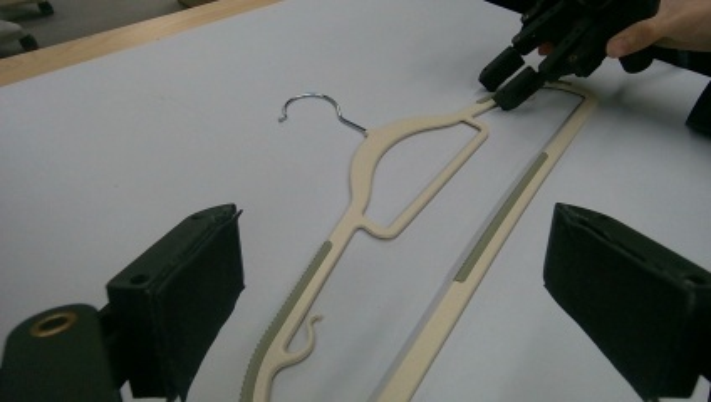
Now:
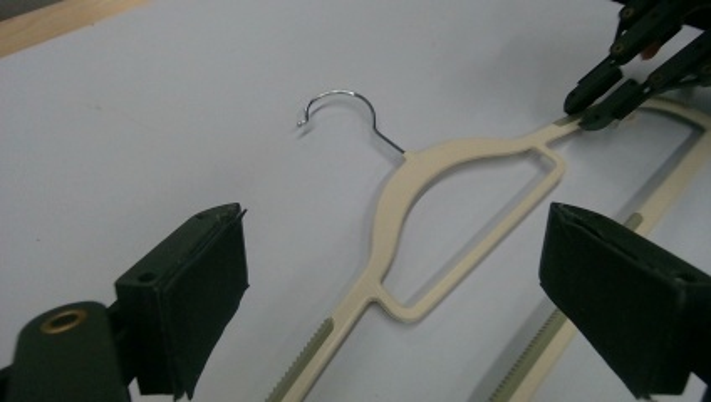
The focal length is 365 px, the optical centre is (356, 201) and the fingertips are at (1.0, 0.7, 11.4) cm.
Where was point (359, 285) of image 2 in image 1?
[347, 218]
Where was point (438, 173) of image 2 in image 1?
[394, 141]
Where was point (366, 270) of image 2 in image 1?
[350, 208]
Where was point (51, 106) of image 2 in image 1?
[123, 95]
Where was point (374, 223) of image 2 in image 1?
[351, 178]
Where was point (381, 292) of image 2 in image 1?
[364, 220]
